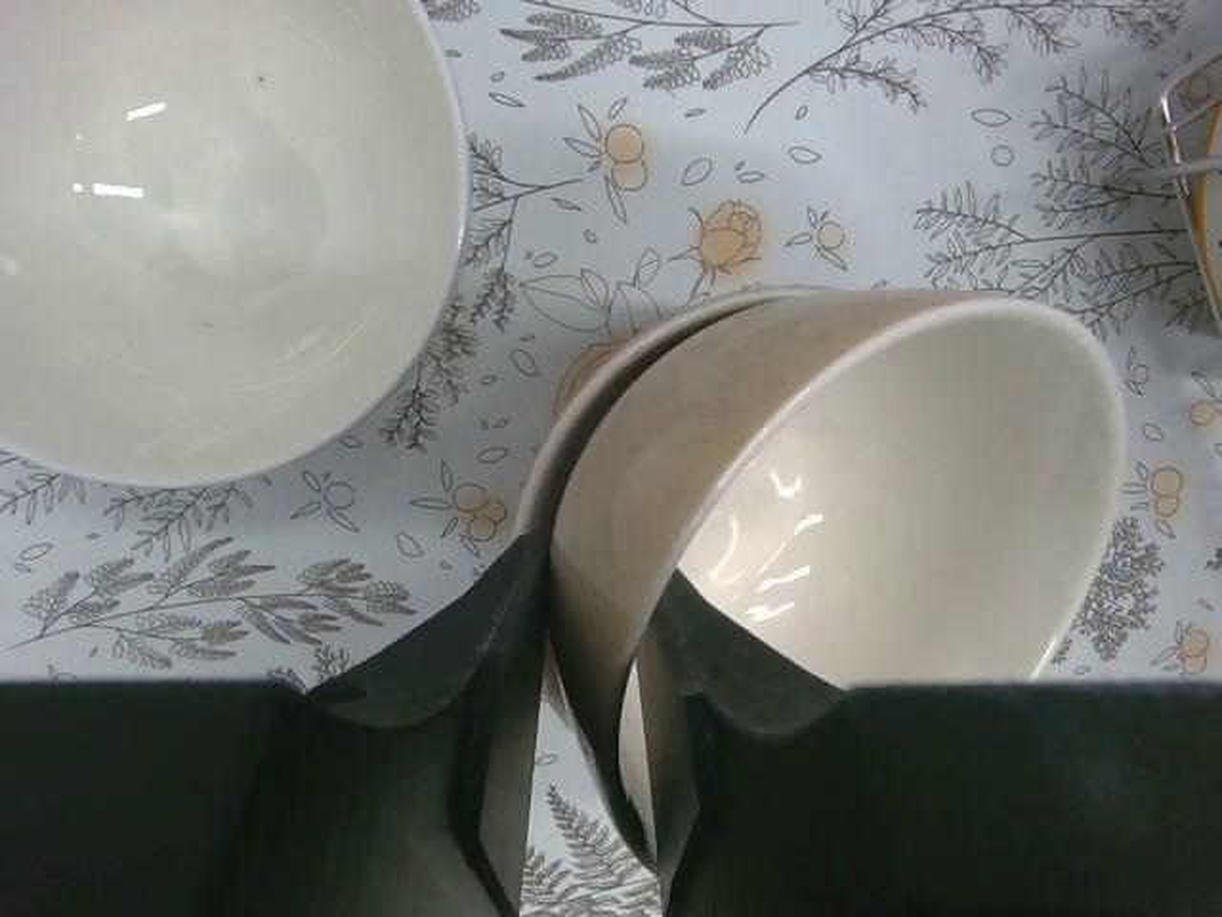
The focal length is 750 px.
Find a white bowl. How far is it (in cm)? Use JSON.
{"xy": [881, 472], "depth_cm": 17.2}
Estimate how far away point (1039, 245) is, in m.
0.22
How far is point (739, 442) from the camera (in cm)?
9.6
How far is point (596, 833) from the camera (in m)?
0.24
